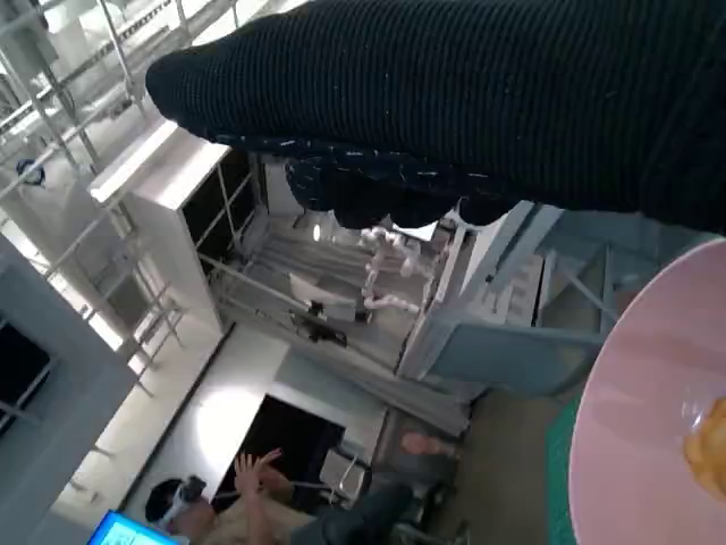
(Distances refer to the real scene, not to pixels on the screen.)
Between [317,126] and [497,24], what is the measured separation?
1.23 inches

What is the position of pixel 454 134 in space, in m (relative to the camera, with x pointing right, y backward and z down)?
(0.014, -0.069, -0.021)

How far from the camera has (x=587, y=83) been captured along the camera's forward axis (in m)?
0.061

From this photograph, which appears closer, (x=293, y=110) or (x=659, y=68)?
(x=659, y=68)

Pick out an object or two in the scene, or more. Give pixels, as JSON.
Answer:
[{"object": "person", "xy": [244, 500]}]

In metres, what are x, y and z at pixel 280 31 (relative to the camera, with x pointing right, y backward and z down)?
(-0.014, -0.077, -0.041)

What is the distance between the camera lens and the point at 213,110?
82 millimetres

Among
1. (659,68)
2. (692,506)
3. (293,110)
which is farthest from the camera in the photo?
(692,506)

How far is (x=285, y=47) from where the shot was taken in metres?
0.076

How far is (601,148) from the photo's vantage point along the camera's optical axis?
0.205 ft

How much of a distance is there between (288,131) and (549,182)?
0.044 metres

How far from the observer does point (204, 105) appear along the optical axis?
0.268ft

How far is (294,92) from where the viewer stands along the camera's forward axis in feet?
0.248

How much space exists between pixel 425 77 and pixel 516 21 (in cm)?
1.4

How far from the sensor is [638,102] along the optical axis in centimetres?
5.8

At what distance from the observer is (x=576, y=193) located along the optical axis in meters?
0.068

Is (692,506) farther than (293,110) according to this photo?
Yes
